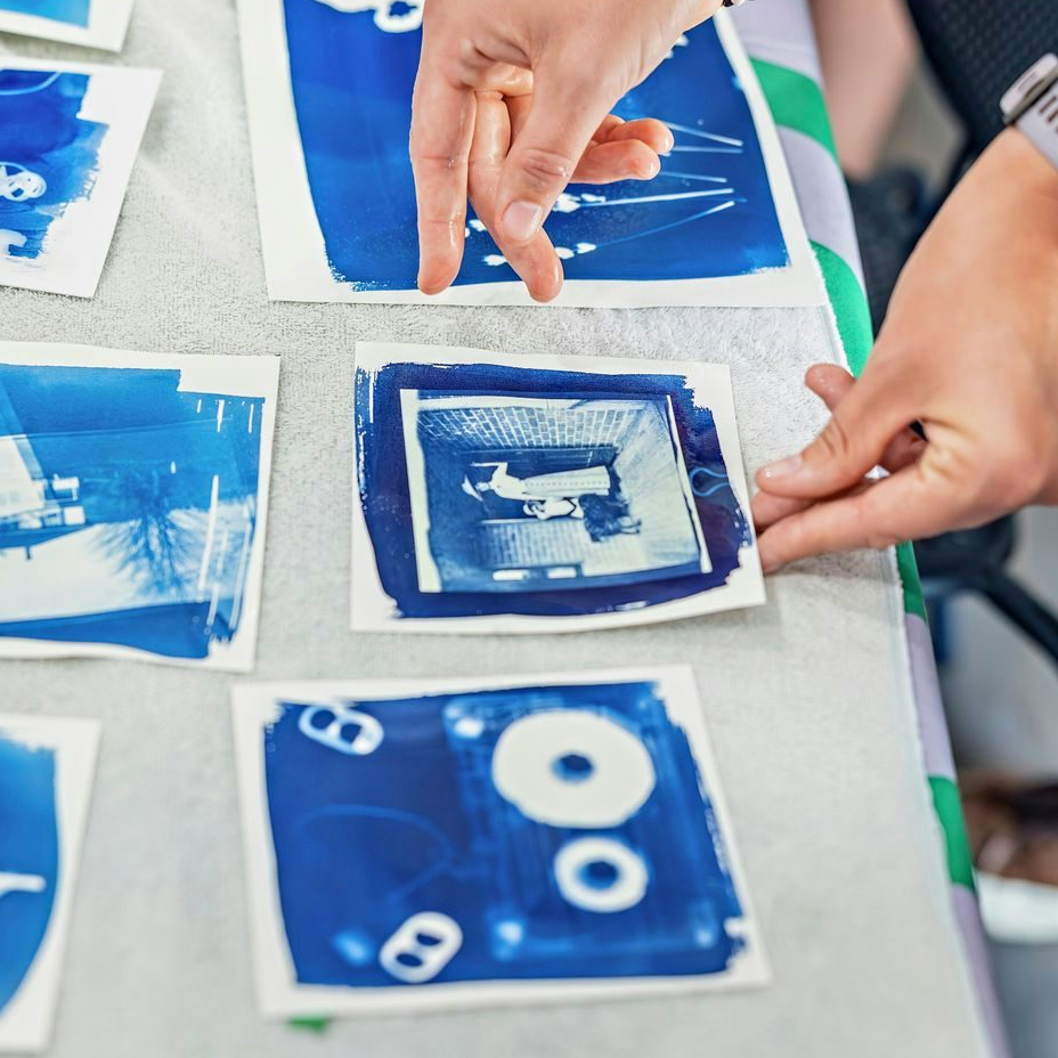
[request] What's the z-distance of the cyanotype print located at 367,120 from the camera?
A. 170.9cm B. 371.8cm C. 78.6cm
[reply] C
